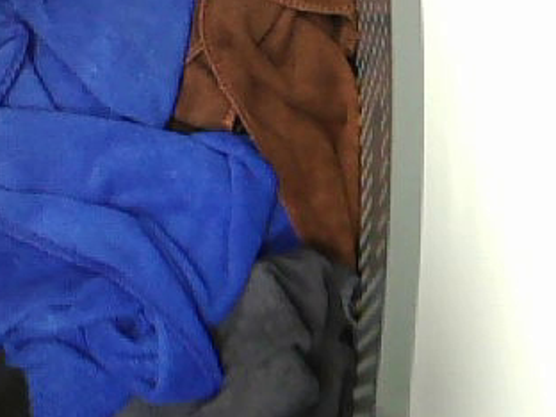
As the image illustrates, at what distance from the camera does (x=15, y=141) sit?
1.273 ft

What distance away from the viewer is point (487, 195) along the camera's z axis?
45.7 cm

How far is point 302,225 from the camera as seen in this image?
16.33 inches

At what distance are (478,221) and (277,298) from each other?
132mm

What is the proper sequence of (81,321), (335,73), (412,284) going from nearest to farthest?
1. (412,284)
2. (81,321)
3. (335,73)

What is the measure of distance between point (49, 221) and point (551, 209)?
0.251m

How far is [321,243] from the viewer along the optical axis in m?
0.414

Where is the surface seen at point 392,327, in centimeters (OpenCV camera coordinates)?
(3.6, 3.7, 27.4)

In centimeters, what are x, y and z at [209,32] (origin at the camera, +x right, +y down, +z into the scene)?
(-3.3, -8.5, 42.4)

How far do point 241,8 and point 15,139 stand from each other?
0.405 ft

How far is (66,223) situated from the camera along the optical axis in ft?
1.276

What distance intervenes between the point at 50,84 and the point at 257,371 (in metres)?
0.159

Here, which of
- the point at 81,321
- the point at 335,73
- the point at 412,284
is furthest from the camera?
the point at 335,73

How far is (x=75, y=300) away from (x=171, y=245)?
47 mm

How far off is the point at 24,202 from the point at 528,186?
9.93 inches

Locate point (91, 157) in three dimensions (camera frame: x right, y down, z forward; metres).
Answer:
(-0.083, -0.023, 0.393)

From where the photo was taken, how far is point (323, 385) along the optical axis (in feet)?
1.202

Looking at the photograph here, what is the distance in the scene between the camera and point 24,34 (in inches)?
15.58

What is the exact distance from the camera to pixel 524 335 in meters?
0.439

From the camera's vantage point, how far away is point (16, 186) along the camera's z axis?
1.280 ft

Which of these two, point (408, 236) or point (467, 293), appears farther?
point (467, 293)

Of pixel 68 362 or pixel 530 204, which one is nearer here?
pixel 68 362
